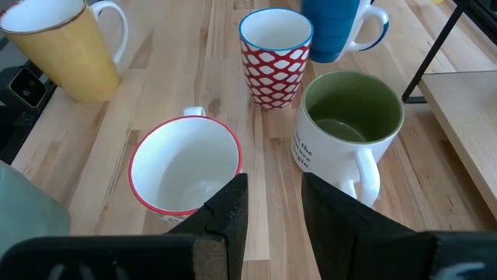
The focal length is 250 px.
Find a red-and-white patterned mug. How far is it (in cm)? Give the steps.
Pixel: (276, 57)
Edge pixels: (243, 58), (307, 58)
Apparent size = 307 - 243 = 64 px
Actual size ≈ 7.2 cm
Depth = focal length × actual size / apparent size = 250 × 7.2 / 64 = 28.1 cm
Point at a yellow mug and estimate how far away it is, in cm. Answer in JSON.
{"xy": [67, 47], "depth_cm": 29.1}
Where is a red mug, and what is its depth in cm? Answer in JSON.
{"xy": [186, 168], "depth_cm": 25.6}
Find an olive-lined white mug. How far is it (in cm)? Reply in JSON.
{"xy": [350, 124], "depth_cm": 31.5}
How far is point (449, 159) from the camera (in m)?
0.303
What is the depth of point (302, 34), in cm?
30.0
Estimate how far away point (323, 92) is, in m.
0.280
